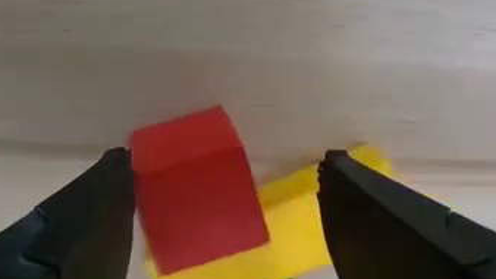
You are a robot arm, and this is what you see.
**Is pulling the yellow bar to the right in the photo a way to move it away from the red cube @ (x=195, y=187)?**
yes

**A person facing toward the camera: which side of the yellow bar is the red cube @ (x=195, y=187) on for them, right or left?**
right

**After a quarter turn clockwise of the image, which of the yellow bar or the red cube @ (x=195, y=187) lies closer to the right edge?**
the red cube

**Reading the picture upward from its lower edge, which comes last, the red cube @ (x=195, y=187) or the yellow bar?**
the red cube

